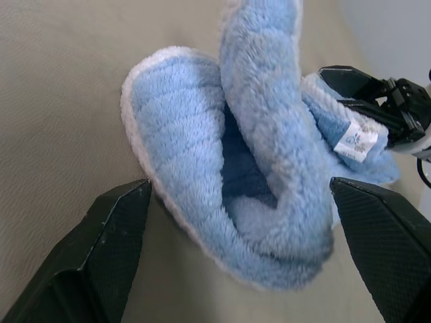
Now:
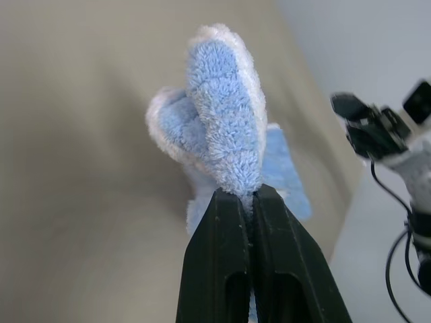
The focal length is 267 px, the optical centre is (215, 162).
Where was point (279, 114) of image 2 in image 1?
hidden
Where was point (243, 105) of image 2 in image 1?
moved
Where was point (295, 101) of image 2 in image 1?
hidden
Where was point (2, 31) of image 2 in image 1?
out of view
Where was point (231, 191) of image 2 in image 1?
moved
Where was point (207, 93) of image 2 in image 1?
moved
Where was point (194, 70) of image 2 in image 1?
moved
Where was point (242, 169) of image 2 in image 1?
moved
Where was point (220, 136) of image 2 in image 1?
moved
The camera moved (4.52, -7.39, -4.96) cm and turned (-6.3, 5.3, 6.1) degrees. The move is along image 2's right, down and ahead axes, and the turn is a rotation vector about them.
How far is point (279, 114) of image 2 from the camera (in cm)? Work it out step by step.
Same point in image 1: hidden, so can't triangulate
Depth by eye ≈ 43.6 cm
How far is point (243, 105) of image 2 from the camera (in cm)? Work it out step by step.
Same point in image 1: it moved, so can't triangulate
Depth by eye ≈ 8.9 cm
